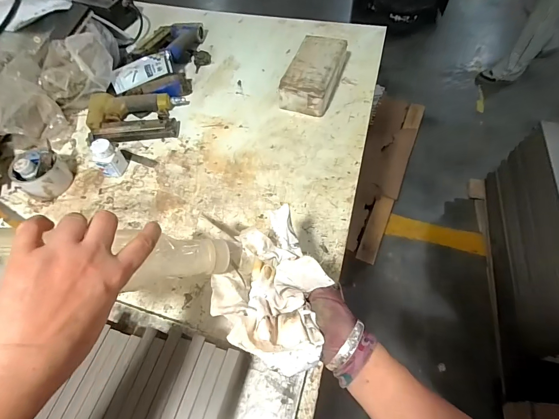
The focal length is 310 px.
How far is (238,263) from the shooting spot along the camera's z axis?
389mm

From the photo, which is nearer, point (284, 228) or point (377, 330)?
point (284, 228)

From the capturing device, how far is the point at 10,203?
60.3 cm

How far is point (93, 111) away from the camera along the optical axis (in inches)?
26.71

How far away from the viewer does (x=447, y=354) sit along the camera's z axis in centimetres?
130.2

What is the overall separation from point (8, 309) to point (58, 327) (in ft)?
0.105

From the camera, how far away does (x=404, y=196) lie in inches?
66.06

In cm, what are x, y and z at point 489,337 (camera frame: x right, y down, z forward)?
(84.1, 51.1, 123.8)

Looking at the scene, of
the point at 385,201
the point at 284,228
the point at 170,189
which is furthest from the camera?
the point at 385,201

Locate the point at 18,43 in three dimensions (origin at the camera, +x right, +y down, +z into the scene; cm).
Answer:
(-57.4, -36.6, 68.1)

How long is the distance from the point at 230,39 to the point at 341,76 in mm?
347

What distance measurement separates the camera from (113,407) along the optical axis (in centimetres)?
34.9

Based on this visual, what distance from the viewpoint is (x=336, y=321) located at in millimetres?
331

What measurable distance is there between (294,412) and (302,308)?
0.157 meters

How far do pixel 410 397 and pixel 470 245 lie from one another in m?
1.301

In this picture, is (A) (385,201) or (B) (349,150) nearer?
(B) (349,150)

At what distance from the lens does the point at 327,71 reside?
0.668 m

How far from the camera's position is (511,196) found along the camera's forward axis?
54.37 inches

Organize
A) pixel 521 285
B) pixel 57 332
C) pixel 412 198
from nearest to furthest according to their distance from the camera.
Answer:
pixel 57 332, pixel 521 285, pixel 412 198

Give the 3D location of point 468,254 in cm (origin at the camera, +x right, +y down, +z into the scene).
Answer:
(82.6, 19.6, 135.0)

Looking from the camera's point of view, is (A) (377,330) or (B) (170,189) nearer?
(B) (170,189)

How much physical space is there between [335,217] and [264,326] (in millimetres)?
275
